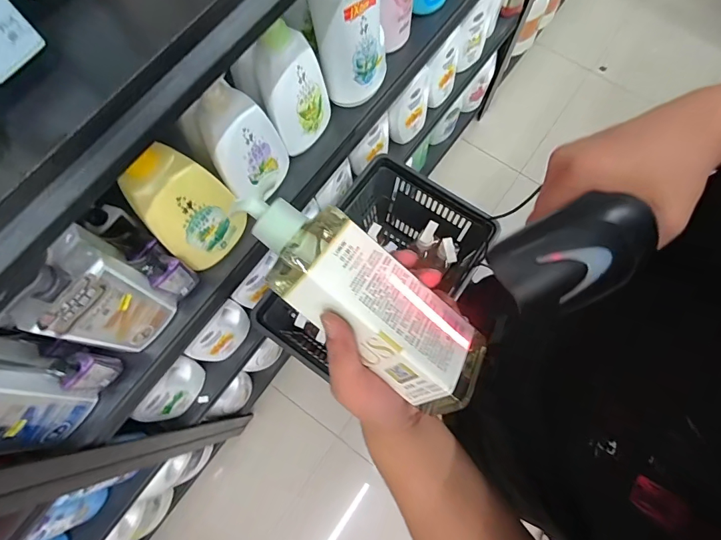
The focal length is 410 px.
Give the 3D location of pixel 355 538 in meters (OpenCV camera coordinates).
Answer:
(-0.018, 1.068, 1.616)

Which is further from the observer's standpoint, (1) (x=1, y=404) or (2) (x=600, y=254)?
(1) (x=1, y=404)

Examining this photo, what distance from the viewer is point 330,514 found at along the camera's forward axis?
1624 millimetres

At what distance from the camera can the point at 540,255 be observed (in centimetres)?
25.7

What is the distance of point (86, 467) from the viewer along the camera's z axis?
0.59 m

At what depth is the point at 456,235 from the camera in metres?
0.94

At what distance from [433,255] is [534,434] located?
0.59m

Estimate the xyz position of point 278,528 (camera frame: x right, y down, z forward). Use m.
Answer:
(-0.303, 0.956, 1.501)

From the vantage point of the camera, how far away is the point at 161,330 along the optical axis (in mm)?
578

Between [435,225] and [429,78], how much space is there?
358mm

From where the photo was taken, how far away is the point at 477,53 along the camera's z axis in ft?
3.61

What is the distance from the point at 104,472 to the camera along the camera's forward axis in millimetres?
639

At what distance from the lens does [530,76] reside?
68.10 inches

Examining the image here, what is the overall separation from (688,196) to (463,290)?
1.893 ft

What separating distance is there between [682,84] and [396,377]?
8.103ft

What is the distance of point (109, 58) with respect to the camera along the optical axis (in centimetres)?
35.4

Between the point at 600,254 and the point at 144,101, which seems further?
the point at 144,101

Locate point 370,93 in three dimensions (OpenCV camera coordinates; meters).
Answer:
(0.017, -0.297, 0.681)

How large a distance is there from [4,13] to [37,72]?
0.04 metres

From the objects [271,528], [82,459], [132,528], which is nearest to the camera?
[82,459]

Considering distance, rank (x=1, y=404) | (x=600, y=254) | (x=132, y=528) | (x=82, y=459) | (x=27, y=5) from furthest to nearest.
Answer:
(x=132, y=528) → (x=82, y=459) → (x=1, y=404) → (x=27, y=5) → (x=600, y=254)

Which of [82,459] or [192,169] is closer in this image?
[192,169]

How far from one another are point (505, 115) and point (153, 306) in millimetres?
1719
